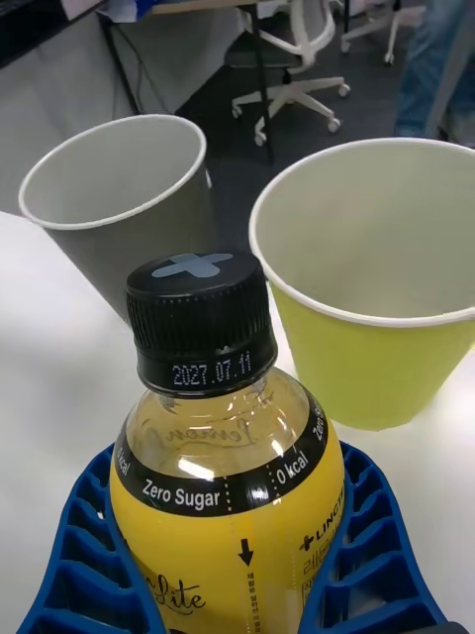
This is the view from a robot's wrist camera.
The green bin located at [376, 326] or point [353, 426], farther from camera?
point [353, 426]
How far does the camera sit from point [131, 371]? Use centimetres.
~52.6 cm
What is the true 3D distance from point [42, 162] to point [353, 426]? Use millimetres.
~461 mm
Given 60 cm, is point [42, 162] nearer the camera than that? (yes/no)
yes
